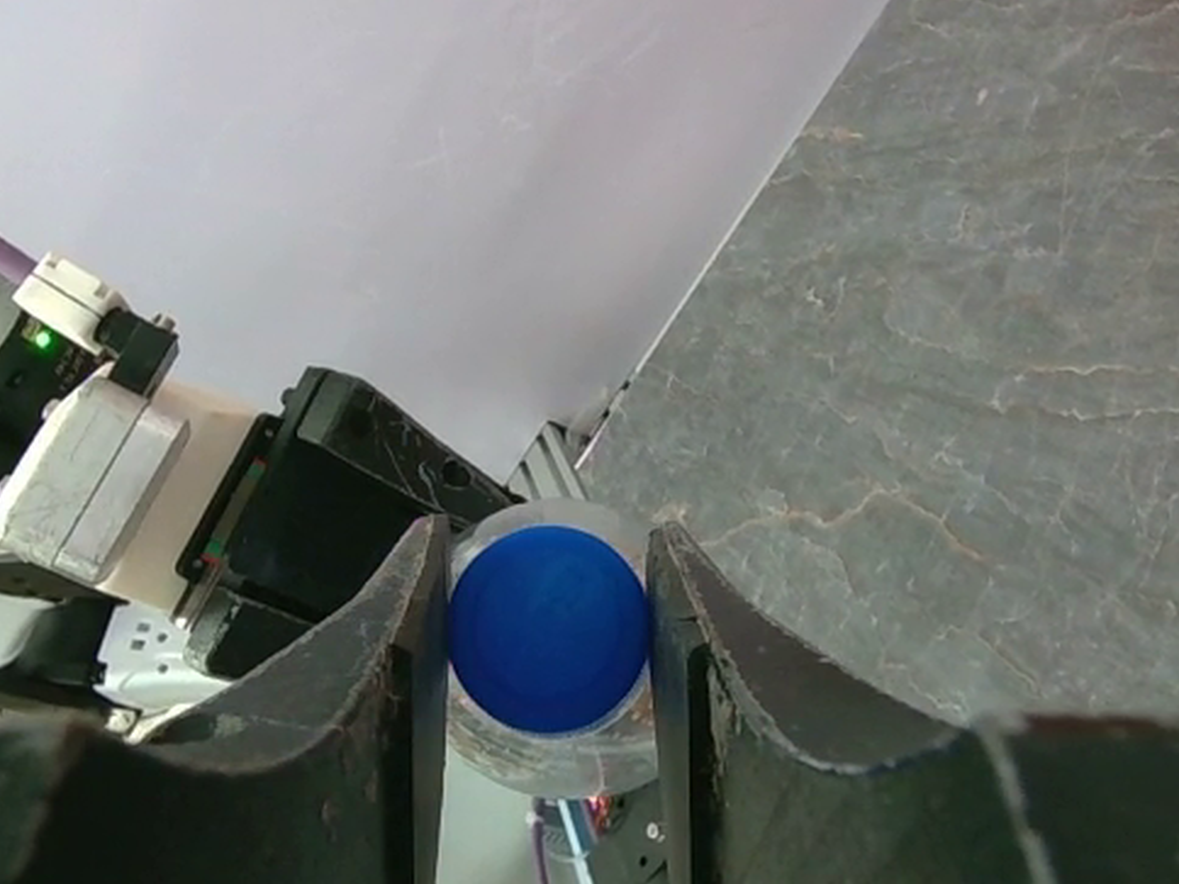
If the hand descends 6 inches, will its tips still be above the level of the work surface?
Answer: yes
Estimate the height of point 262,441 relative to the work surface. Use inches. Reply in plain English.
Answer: It's 12.6 inches up.
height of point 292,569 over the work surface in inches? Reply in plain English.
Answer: Its height is 11.8 inches.
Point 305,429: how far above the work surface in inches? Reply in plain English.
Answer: It's 12.3 inches up.
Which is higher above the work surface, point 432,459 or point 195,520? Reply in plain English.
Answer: Point 195,520 is higher.
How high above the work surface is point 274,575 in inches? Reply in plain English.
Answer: It's 12.0 inches up.
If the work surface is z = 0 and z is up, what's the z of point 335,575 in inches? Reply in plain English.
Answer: Its height is 11.3 inches.
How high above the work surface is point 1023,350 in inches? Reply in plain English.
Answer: Its height is 0.0 inches.
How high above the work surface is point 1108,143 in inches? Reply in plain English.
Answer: Its height is 0.0 inches.
